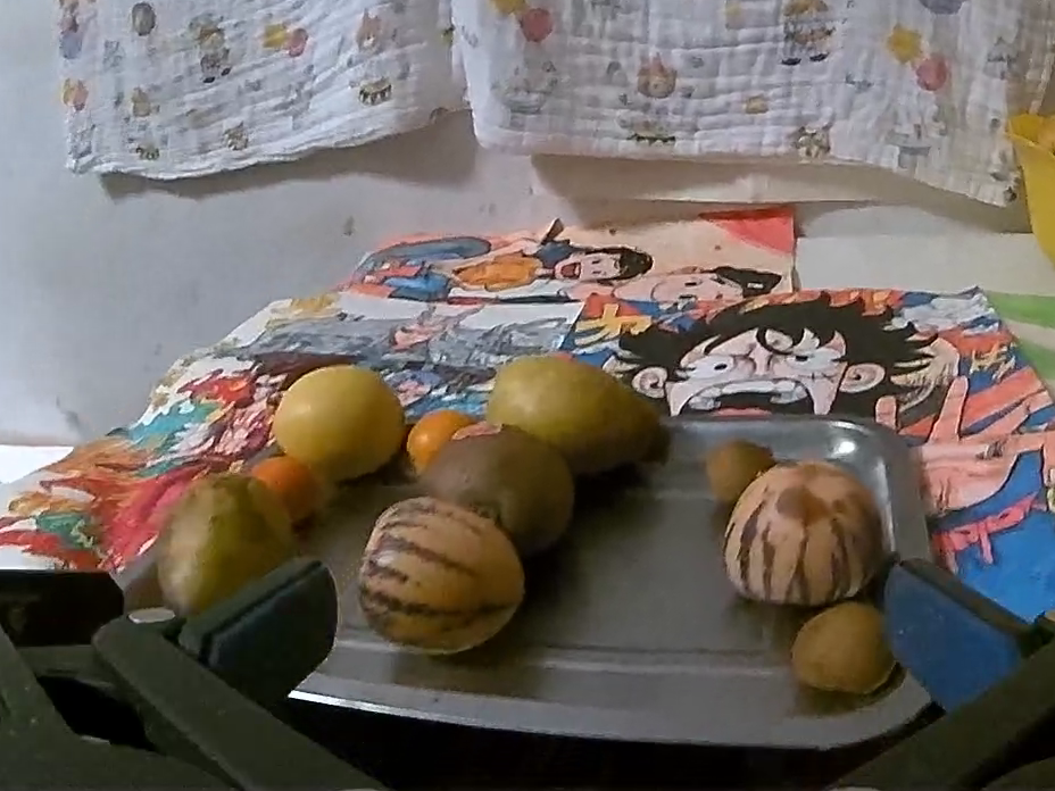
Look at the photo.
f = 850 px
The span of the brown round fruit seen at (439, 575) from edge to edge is 5.1 cm.
